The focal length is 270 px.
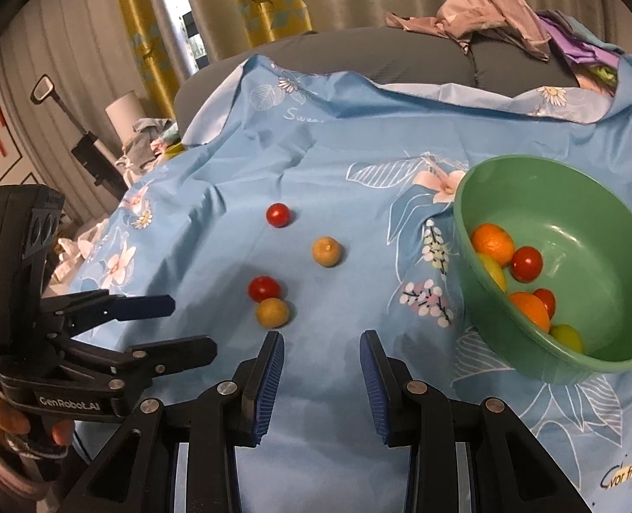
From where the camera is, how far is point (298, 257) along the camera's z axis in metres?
0.26

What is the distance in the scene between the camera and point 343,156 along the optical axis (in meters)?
0.36

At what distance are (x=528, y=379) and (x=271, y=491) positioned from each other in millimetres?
193

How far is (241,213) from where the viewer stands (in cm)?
33.5

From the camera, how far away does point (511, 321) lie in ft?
0.35

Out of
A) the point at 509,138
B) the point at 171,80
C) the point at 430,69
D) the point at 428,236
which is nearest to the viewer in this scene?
the point at 428,236

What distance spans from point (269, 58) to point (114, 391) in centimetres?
63.9

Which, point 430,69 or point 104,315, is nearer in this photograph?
point 104,315

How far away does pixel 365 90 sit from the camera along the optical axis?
448mm

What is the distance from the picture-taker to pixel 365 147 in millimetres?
379

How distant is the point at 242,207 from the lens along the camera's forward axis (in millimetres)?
341

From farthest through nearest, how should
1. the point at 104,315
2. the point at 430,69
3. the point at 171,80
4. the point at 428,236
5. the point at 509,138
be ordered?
the point at 171,80 > the point at 430,69 > the point at 509,138 > the point at 428,236 > the point at 104,315

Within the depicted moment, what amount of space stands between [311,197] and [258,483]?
29.0 centimetres

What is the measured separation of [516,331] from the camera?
10.7 cm

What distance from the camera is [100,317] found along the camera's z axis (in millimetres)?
142

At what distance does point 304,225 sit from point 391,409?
239 mm

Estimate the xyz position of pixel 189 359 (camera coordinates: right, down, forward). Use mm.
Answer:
(-69, 55, 125)

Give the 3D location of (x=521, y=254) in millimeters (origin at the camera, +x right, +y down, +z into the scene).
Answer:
(169, -4, 172)

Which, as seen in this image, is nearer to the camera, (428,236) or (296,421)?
(296,421)

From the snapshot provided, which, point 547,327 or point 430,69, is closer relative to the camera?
point 547,327

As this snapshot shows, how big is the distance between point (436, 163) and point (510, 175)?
4.27 inches

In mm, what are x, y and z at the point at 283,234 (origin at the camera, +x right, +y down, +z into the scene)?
(-35, -24, 290)

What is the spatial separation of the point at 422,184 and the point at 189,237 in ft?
0.89
